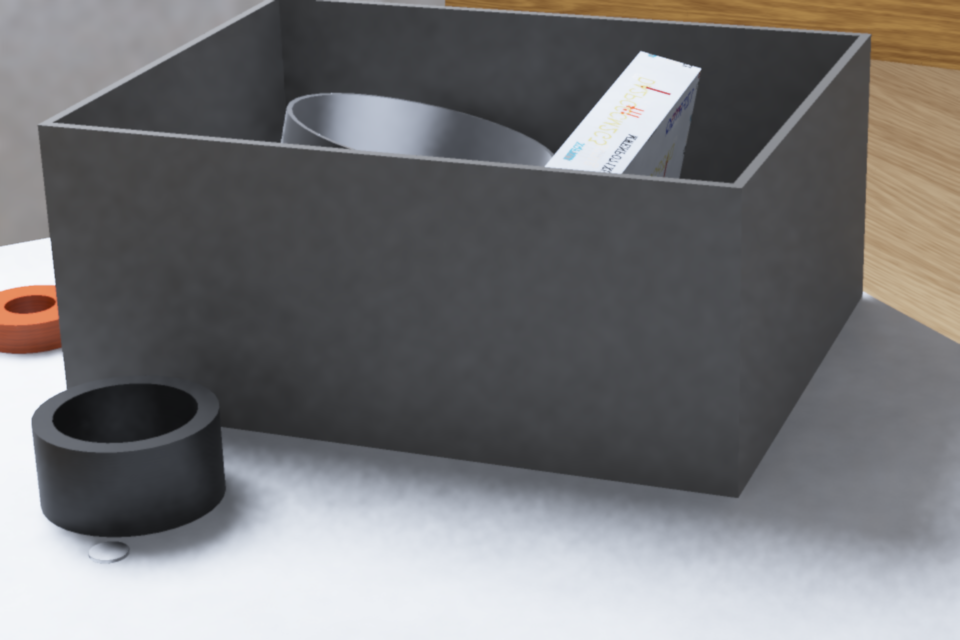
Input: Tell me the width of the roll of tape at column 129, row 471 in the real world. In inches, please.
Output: 3.8
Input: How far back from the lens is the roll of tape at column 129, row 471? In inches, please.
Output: 45.7
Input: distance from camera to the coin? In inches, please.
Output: 45.5
